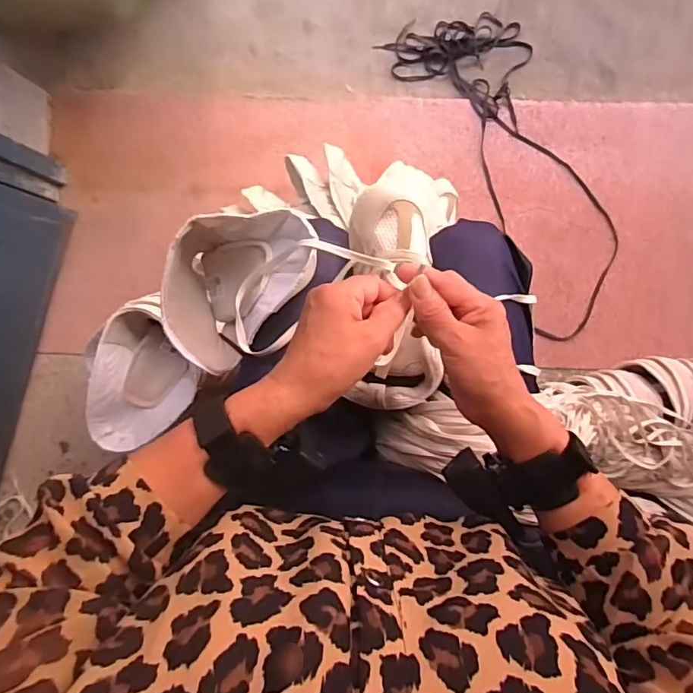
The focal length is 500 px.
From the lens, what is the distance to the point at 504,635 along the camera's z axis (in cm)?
23.9

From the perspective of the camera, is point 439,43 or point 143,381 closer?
point 143,381

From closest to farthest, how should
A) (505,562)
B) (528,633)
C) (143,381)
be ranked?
(528,633) < (505,562) < (143,381)

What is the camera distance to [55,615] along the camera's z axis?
27.5 cm

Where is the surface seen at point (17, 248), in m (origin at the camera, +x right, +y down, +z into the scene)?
(-0.510, -0.156, 0.812)

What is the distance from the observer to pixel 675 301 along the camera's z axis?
2.916 feet

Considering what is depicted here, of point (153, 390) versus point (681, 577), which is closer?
point (681, 577)

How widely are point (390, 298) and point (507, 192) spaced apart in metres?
0.63

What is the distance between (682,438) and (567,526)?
1.840ft

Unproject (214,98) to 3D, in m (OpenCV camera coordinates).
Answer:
(-0.241, -0.462, 0.927)

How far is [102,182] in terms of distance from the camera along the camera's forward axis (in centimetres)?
92.8

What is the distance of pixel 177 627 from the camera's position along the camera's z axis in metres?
0.25

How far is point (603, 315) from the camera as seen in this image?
2.916ft

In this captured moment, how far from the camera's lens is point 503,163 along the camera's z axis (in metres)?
0.87

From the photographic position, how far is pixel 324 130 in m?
0.89

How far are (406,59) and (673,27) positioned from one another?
0.50 meters

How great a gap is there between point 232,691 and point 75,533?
0.446 ft

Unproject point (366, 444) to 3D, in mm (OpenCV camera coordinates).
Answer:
(22, 100, 513)

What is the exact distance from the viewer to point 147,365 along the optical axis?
764 millimetres

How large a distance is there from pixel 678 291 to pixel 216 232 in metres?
0.84

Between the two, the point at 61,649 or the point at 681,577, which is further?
the point at 681,577

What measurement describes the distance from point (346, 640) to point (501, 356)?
188 millimetres

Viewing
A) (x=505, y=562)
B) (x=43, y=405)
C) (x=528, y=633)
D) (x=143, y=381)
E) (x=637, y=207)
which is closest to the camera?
(x=528, y=633)
